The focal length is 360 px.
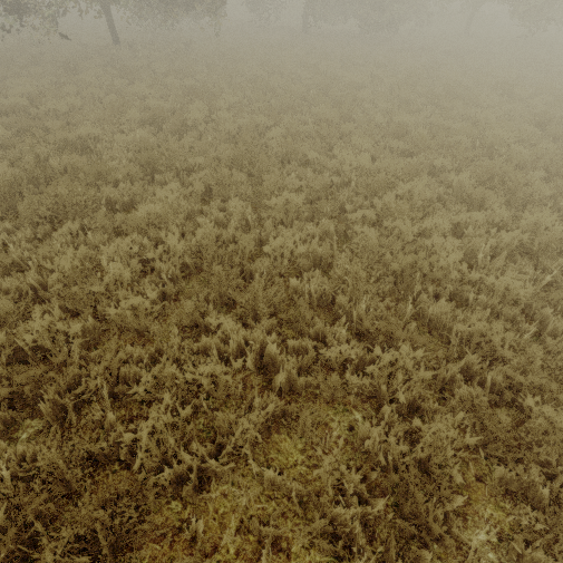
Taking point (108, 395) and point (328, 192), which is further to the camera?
point (328, 192)

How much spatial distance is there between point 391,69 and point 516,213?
13509 millimetres

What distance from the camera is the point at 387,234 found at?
18.7ft

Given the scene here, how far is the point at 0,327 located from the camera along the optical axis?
409 cm

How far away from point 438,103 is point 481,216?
7.83 metres

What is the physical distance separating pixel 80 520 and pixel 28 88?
1303 cm

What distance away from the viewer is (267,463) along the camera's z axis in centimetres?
331

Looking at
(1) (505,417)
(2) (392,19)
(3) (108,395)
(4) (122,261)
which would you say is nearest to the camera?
(1) (505,417)

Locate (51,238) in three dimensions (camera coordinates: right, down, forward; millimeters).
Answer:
(-3551, -692, 5421)

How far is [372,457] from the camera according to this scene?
3278 mm

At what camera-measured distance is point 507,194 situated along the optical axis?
6585 millimetres

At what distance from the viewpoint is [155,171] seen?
23.9 ft

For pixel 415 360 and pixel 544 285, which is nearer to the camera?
pixel 415 360

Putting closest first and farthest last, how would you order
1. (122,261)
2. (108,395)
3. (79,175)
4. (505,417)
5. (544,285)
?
(505,417), (108,395), (122,261), (544,285), (79,175)

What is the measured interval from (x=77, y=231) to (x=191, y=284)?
238cm

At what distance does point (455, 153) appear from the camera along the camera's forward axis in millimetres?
7655

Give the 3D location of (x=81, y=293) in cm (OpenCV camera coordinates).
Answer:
(-241, 13, 429)

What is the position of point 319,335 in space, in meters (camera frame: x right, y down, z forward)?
(0.44, 0.61, 4.28)

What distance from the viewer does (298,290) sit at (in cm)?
480

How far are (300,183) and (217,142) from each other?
3080 mm

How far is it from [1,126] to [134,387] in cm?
854

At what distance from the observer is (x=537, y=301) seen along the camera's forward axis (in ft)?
15.0

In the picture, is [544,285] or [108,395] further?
[544,285]
